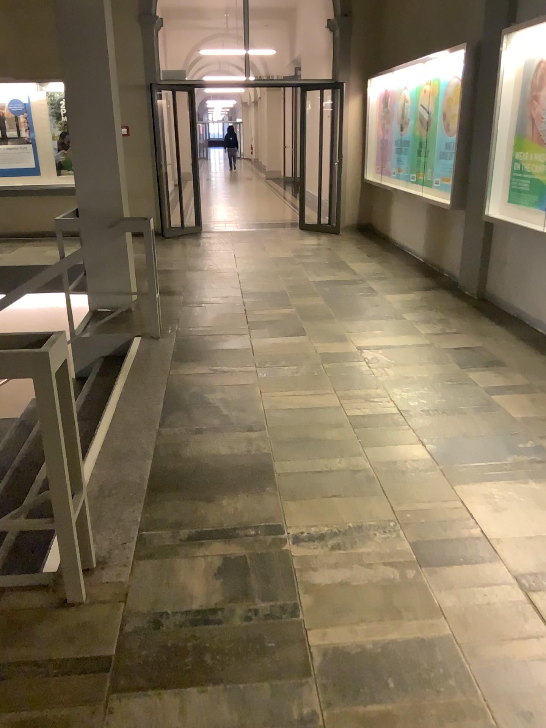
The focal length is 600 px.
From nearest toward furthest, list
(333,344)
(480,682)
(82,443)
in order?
(480,682)
(82,443)
(333,344)

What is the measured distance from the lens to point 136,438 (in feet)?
10.3

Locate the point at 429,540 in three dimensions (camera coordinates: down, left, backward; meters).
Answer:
(0.71, -0.60, -2.32)

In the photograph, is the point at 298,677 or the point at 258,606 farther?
the point at 258,606

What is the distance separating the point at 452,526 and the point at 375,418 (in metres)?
0.98

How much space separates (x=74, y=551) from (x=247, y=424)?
1391mm

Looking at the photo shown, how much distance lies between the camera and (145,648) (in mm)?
1839

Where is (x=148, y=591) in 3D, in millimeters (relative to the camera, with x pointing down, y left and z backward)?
(806, 424, -2070)

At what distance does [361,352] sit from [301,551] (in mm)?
2200

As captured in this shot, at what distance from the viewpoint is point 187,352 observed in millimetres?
4293

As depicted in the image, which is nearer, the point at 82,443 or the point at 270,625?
the point at 270,625

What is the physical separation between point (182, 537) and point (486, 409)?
193cm

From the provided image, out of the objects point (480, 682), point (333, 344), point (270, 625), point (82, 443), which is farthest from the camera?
point (333, 344)

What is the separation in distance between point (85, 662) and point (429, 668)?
101 cm

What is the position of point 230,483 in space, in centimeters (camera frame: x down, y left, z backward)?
(57, 19, -272)

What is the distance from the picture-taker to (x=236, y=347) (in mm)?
4391

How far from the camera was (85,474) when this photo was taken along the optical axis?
2.67m

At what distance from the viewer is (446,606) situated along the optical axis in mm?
1995

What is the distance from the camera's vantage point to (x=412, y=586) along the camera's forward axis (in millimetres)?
2086

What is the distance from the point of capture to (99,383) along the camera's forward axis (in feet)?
12.7

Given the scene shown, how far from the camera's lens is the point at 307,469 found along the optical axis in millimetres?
2826

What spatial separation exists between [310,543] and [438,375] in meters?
1.91
